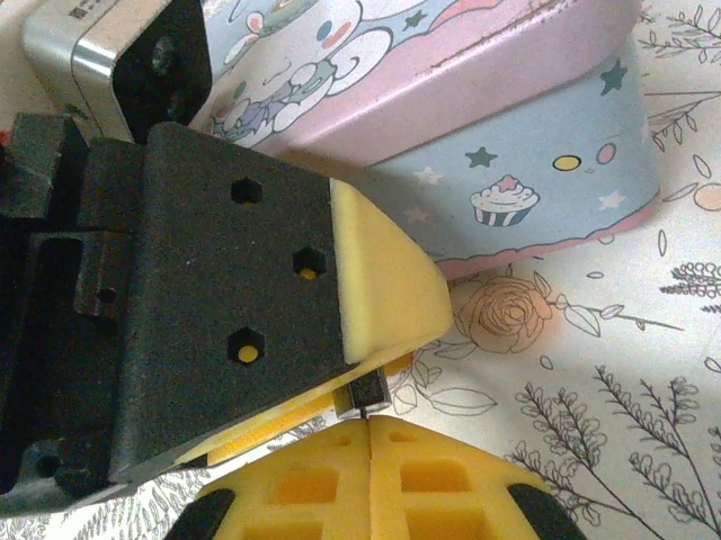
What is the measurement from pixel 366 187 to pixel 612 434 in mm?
87

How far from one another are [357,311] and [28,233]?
5.5 cm

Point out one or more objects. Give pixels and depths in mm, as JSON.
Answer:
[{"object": "padlock", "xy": [367, 392], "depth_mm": 96}]

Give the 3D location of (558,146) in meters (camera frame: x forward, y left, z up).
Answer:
(0.100, -0.045, 0.028)

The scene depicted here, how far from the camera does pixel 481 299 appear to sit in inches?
5.71

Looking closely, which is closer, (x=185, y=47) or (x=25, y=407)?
(x=25, y=407)

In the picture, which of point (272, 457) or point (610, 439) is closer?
point (272, 457)

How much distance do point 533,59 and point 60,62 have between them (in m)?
0.101

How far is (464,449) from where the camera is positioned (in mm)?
74

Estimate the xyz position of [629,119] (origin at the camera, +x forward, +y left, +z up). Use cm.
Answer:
(9.6, -5.9, 3.3)

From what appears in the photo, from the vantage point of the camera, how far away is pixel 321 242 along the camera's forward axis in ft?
0.266

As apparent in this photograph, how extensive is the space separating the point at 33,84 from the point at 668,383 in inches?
6.59

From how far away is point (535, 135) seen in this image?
9.8 centimetres

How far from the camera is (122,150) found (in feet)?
0.283

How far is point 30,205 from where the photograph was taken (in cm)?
6.8

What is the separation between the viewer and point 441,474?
72 mm

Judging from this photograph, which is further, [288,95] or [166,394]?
[288,95]

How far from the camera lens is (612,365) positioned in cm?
11.5
